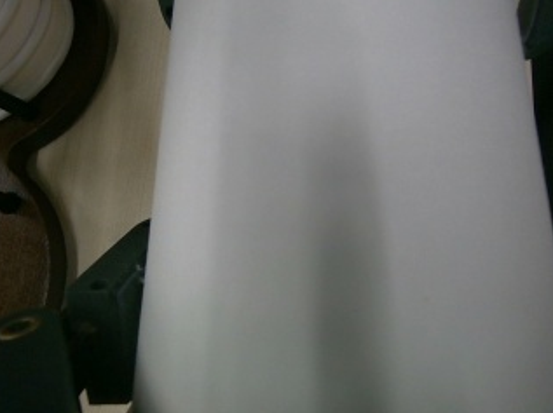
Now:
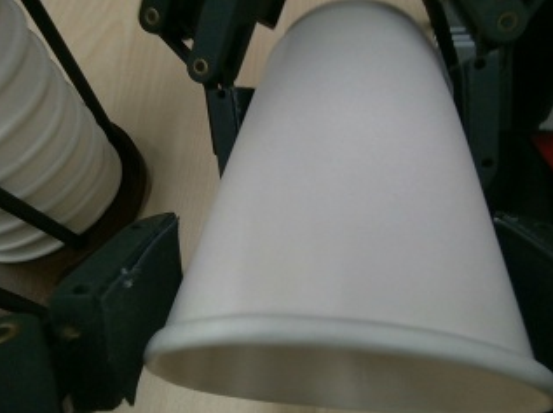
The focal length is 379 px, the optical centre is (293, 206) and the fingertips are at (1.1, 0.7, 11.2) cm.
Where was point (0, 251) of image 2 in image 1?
out of view
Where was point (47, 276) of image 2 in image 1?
out of view
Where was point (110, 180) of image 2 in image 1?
[59, 29]
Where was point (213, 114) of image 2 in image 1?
out of view
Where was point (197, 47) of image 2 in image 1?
out of view
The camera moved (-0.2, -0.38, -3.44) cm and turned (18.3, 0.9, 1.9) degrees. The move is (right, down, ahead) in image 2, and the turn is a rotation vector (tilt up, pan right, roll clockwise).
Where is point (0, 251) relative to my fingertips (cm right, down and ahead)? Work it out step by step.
Same point in image 1: out of view, so can't triangulate
Depth: about 17.2 cm
Right of the camera = (x - centre x) * depth / focal length = (0 - 293) * 17.2 / 379 = -13.3 cm
Down from the camera = (y - centre y) * depth / focal length = (251 - 206) * 17.2 / 379 = 2.0 cm
From the fingertips = (right, down, depth) - fingertips = (-13.3, 2.0, 17.2) - (1.1, 0.7, 11.2) = (-14.4, 1.3, 6.0) cm
Between the fingers? no
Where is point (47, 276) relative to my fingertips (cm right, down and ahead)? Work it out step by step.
Same point in image 1: out of view, so can't triangulate
Depth: about 18.0 cm
Right of the camera = (x - centre x) * depth / focal length = (47 - 293) * 18.0 / 379 = -11.7 cm
Down from the camera = (y - centre y) * depth / focal length = (276 - 206) * 18.0 / 379 = 3.3 cm
From the fingertips = (right, down, depth) - fingertips = (-11.7, 3.3, 18.0) - (1.1, 0.7, 11.2) = (-12.8, 2.6, 6.8) cm
Between the fingers? no
